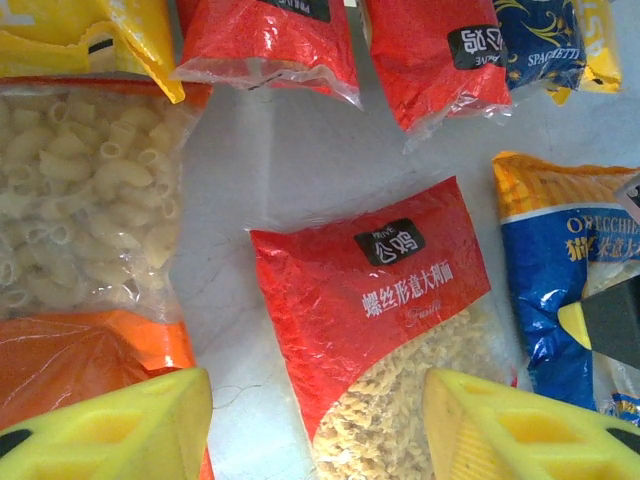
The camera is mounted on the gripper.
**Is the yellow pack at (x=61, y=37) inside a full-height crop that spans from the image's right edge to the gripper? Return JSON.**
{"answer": "no"}

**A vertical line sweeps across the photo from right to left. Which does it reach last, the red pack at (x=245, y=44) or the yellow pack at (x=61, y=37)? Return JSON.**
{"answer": "the yellow pack"}

